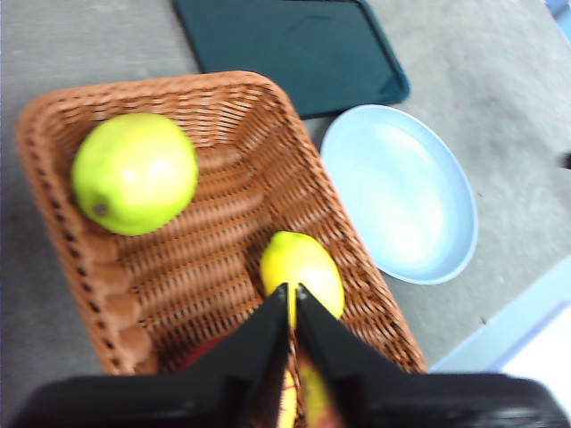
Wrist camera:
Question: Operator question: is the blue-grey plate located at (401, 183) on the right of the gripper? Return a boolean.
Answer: true

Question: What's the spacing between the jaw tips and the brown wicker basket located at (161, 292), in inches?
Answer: 7.1 inches

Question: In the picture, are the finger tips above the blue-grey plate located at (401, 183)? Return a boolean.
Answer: false

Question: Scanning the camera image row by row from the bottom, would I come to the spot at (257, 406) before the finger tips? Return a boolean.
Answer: true

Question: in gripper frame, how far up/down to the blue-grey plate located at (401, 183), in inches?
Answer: 2.2 inches down

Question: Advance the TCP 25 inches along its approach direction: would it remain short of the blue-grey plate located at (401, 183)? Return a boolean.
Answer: false

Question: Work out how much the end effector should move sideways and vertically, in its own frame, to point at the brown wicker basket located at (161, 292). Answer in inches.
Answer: 3.6 inches left / 3.1 inches down

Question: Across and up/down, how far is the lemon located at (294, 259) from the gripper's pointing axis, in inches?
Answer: 0.1 inches right / 2.2 inches down

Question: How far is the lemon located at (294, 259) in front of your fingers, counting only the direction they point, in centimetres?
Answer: 13.7 centimetres

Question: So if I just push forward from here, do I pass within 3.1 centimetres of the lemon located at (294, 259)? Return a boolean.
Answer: false

